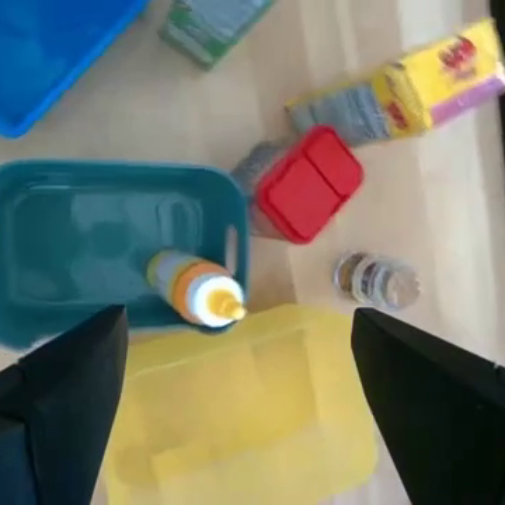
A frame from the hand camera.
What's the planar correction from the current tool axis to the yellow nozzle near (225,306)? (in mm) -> Right 1 millimeter; down 53 millimeters.
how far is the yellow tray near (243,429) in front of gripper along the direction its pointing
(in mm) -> 194 millimeters.
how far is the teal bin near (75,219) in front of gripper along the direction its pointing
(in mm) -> 195 millimeters.
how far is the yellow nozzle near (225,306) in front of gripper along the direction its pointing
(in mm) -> 112 millimeters.
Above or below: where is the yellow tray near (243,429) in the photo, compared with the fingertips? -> In the photo, the yellow tray near (243,429) is below the fingertips.
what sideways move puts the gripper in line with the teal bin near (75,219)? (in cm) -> Left 9.6 centimeters.
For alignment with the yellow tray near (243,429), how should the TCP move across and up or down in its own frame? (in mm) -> Go 22 millimeters right and 206 millimeters down.
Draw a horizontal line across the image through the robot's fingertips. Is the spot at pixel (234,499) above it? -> No.
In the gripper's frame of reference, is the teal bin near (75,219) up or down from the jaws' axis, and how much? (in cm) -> Move 3.1 centimeters down.
